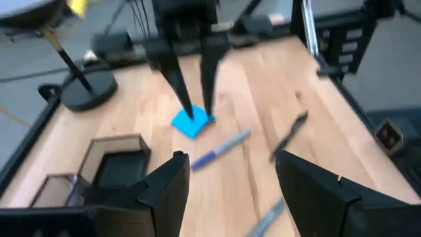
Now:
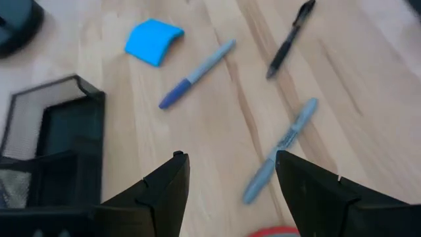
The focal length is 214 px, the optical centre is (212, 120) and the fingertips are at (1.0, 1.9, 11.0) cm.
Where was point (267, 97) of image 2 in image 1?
[268, 174]
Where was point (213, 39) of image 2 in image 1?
[235, 127]
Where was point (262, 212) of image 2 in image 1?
out of view
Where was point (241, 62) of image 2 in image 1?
[252, 146]
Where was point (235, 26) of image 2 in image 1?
[251, 121]
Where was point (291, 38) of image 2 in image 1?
[288, 137]
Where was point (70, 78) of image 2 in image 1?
[136, 136]
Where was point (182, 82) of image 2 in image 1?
[209, 153]
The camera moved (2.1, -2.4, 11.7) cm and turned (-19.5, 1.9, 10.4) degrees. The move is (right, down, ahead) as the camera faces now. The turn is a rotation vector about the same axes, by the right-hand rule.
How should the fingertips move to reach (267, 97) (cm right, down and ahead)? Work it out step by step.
Same point in image 1: (268, 174)
Lens distortion: small
Corrected for the turn = (268, 174) rotated by (19.5, -1.9, -10.4) degrees = (262, 90)
Parallax in y = 90 − 97 = -7 px, too small to triangulate
Depth by eye ≈ 25.9 cm
Right of the camera = (x − centre x) × depth ÷ focal length = (267 − 212) × 25.9 ÷ 214 = 6.7 cm
Down from the camera = (y − centre y) × depth ÷ focal length = (97 − 120) × 25.9 ÷ 214 = -2.8 cm
Offset = (right, down, depth) − fingertips = (6.7, -2.8, 25.9) − (1.0, 1.9, 11.0) = (5.7, -4.7, 14.9) cm
If I closed now, would that point be between the fingertips? no
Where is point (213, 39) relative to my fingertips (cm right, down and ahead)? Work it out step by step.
Same point in image 1: (235, 127)
Lens distortion: small
Corrected for the turn = (235, 127) rotated by (19.5, -1.9, -10.4) degrees = (223, 49)
Parallax in x = 223 − 213 = 10 px
Pixels from centre = 223 − 212 = 11 px
Depth = (focal length × move right − pixels from centre × move ahead) ÷ parallax = (214 × 2.1 − 11 × 11.7) ÷ 10 = (449.4 − 128.7) ÷ 10 = 320.7 ÷ 10 = 32.1 cm
Right of the camera ≈ 0.2 cm
Down from the camera ≈ -12.3 cm
Offset = (right, down, depth) − fingertips = (0.2, -12.3, 32.1) − (1.0, 1.9, 11.0) = (-0.8, -14.2, 21.1) cm
If I closed now, would that point be between the fingertips? no
